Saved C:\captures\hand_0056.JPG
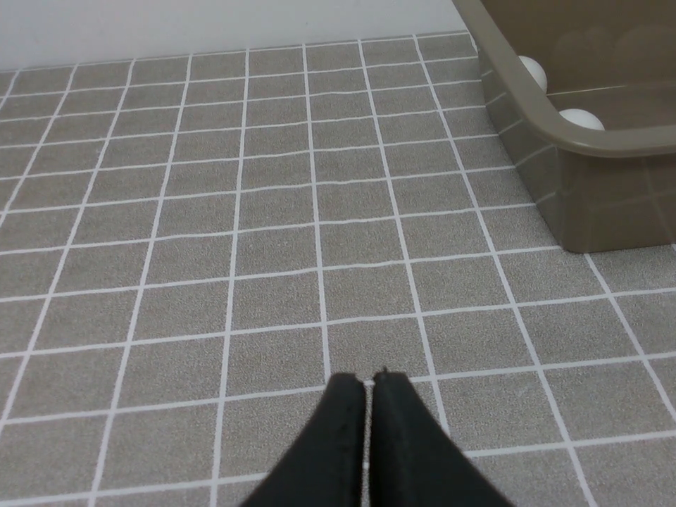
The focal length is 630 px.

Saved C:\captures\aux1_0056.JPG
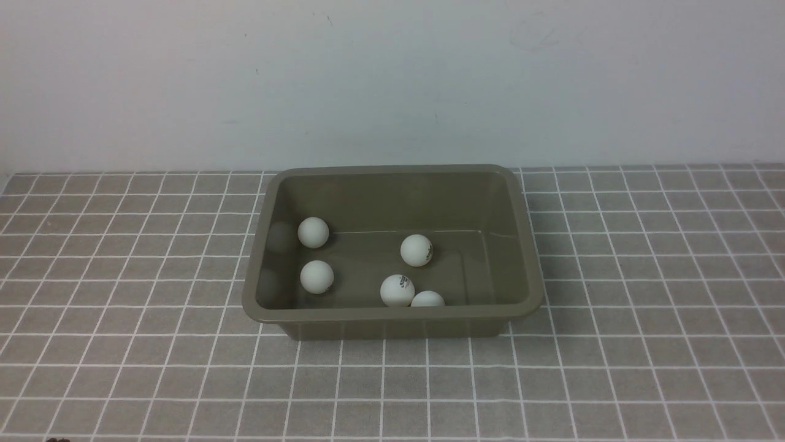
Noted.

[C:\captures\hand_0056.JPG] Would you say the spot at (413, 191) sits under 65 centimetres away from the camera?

Yes.

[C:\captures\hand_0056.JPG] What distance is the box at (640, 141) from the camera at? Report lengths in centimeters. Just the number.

25.6

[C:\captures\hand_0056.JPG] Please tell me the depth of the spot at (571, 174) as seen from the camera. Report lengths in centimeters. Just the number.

29.4

